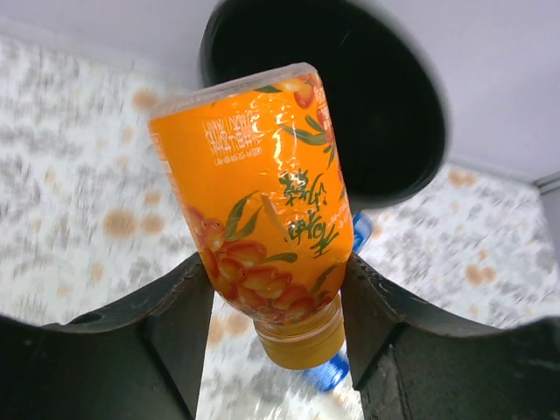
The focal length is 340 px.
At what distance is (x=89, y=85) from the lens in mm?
501

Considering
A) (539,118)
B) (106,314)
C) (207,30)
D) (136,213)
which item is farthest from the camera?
(539,118)

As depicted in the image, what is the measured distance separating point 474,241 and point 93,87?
2.370ft

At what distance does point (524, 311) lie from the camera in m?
0.647

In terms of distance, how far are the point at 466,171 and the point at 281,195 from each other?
2.469 ft

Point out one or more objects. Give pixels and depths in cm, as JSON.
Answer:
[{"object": "orange bottle", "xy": [262, 201], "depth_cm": 10.1}]

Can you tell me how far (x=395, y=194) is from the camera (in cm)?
27.2

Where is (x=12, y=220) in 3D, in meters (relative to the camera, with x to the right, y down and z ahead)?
(-0.324, 0.009, 0.407)

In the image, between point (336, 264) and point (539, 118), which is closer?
point (336, 264)

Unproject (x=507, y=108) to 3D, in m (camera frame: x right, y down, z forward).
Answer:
(0.401, -0.186, 0.596)

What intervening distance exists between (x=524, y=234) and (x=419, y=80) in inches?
22.23

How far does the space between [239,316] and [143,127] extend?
0.311 metres

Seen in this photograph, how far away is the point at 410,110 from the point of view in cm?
36.2

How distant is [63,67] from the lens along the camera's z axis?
1.628 ft

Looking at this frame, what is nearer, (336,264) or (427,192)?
(336,264)

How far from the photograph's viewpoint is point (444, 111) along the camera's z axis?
1.078 ft

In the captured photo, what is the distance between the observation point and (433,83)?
0.341m

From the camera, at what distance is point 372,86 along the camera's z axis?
0.395 m
